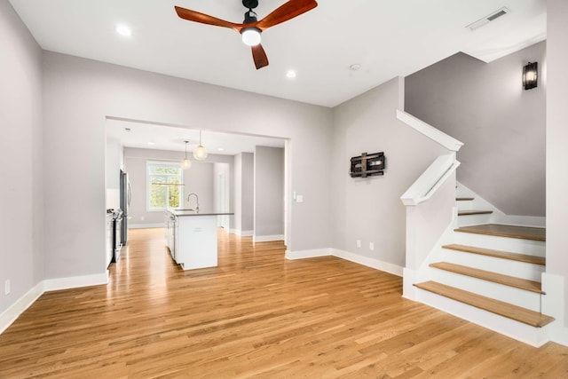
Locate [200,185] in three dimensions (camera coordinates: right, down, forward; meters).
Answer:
(-3.56, -0.15, 11.20)

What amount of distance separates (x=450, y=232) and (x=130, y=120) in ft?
15.2

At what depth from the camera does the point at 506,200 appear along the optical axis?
13.5 feet

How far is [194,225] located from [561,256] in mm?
4385

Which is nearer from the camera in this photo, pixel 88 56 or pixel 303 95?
pixel 88 56

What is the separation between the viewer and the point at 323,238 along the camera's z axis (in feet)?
17.6

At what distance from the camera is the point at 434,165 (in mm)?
3412

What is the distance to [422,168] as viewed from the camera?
3.77 m

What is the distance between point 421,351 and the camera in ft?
6.64

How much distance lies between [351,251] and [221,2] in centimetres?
424

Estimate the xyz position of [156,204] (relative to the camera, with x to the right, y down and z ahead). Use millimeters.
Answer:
(-5039, 597, 10445)

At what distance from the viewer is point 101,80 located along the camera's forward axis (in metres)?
3.61

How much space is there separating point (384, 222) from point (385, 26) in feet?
9.07

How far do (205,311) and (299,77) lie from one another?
3.48 meters

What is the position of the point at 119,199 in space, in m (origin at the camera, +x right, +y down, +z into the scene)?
(-3.91, 0.23, 6.27)

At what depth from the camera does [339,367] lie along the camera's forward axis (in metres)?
1.83

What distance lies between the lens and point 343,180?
519cm

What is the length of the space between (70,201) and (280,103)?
3587 mm

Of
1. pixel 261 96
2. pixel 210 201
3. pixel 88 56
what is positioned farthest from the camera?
pixel 210 201

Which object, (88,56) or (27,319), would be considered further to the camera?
(88,56)

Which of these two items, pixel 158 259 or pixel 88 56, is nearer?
pixel 88 56

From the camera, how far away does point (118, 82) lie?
370 centimetres

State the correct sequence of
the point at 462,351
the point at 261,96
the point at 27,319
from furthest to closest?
the point at 261,96, the point at 27,319, the point at 462,351
